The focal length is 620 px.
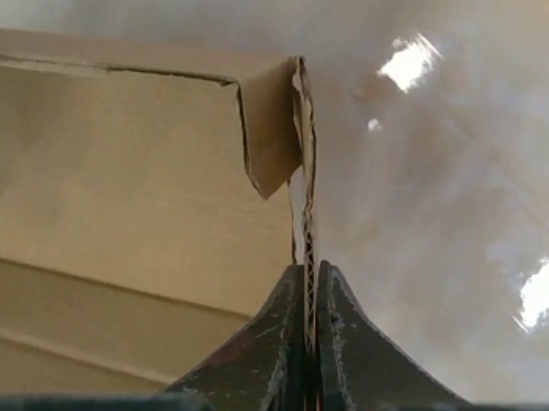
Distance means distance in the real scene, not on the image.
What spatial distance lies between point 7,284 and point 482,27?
6.52 inches

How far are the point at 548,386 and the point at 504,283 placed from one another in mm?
36

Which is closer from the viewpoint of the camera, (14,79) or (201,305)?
(14,79)

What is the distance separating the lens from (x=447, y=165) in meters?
0.184

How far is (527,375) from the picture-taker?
187 millimetres

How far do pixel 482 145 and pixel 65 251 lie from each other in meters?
0.131

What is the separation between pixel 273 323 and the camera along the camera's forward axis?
10.4cm

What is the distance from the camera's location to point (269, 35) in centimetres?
19.4

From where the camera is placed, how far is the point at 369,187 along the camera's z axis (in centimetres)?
19.3

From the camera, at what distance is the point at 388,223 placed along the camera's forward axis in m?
0.193

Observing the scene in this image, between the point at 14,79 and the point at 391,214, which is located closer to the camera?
the point at 14,79

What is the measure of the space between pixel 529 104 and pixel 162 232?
0.112 meters

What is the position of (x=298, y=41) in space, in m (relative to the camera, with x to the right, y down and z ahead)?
(0.008, -0.051, 0.192)

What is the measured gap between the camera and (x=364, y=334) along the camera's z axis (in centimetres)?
9.9

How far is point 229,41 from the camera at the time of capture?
0.199 meters

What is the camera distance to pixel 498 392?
0.191 m

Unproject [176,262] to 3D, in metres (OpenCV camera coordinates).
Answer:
(-0.028, 0.016, 0.180)

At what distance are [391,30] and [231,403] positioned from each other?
0.458ft

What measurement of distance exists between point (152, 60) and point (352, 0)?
86 mm

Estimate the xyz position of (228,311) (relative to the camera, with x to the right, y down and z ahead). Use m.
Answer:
(-0.013, 0.031, 0.183)

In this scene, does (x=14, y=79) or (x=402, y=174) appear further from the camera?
(x=402, y=174)
